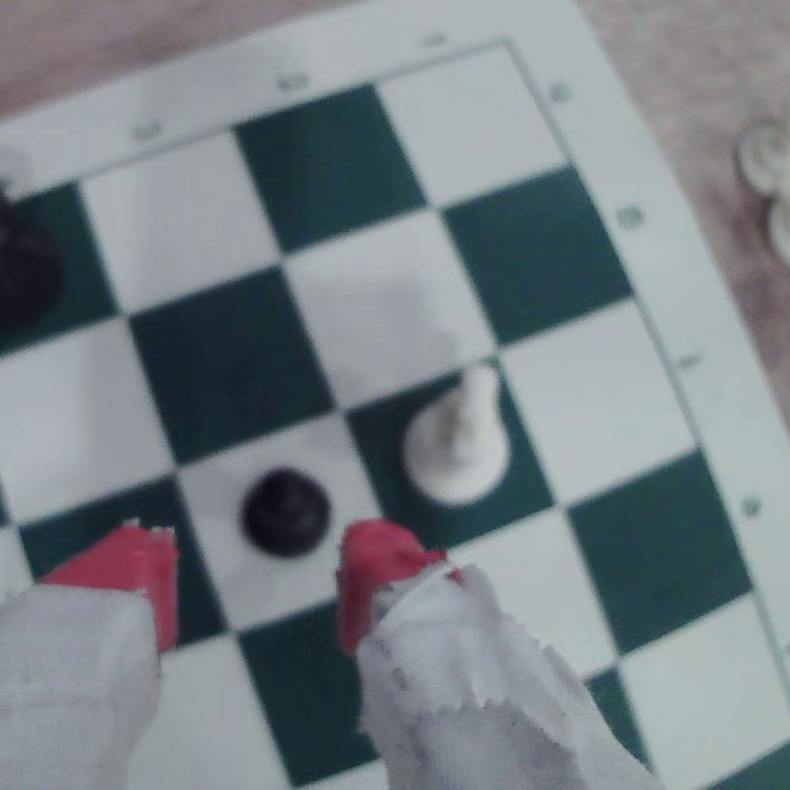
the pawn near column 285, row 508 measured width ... 1.9 cm.
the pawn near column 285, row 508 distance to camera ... 21.9 cm.
